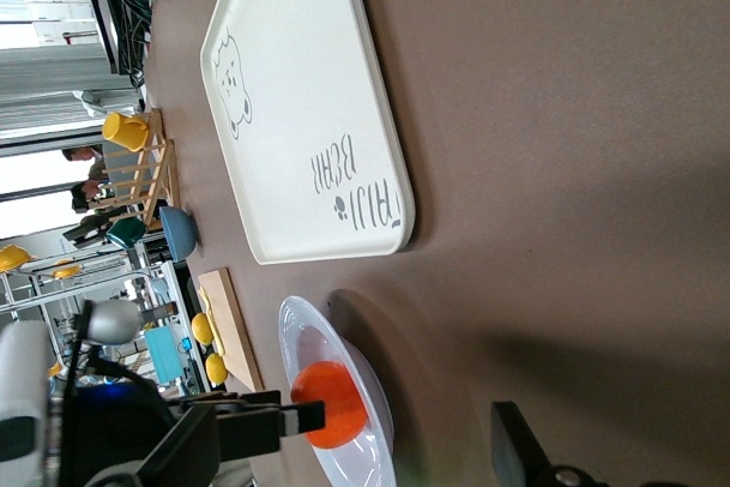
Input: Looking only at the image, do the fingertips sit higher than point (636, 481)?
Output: yes
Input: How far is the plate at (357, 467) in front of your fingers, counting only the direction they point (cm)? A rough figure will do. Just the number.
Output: 25
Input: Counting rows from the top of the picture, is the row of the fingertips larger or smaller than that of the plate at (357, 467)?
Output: smaller
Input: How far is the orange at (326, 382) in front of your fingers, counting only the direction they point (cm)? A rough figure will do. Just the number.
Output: 22
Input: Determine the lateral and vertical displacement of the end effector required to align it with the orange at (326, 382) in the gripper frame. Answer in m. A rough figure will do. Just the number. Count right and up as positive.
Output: (-0.04, -0.09)
